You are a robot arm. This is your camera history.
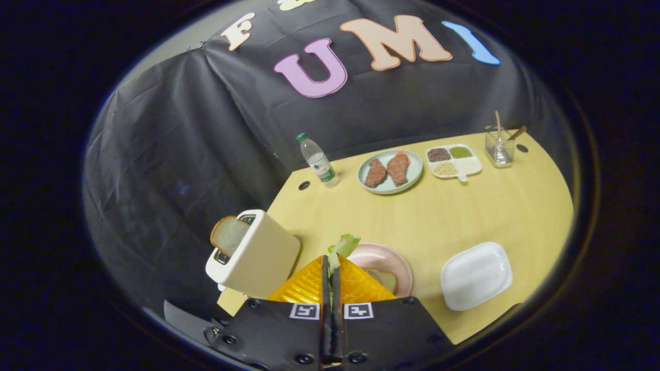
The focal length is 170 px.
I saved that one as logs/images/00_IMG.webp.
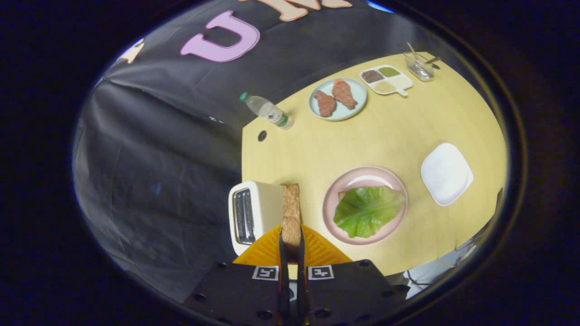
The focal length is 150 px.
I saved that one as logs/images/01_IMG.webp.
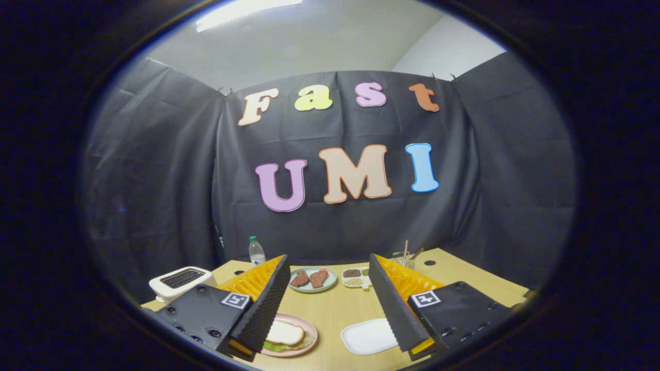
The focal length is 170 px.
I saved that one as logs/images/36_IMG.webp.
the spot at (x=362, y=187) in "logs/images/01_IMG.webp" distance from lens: 31.7 centimetres
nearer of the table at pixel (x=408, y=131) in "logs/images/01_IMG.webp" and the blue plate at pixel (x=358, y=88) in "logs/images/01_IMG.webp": The table
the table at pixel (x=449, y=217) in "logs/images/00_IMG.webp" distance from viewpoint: 32.4 centimetres
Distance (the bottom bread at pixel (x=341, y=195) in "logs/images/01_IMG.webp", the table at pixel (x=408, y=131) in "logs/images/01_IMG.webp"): 27.4 centimetres
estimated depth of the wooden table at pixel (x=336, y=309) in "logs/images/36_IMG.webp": 41.3 centimetres
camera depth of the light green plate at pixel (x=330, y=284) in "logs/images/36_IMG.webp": 53.8 centimetres
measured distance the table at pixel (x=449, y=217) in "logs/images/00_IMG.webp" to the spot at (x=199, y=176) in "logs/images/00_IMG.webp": 96.2 centimetres
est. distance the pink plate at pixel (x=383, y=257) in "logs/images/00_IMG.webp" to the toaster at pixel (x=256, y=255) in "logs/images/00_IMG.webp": 25.5 centimetres
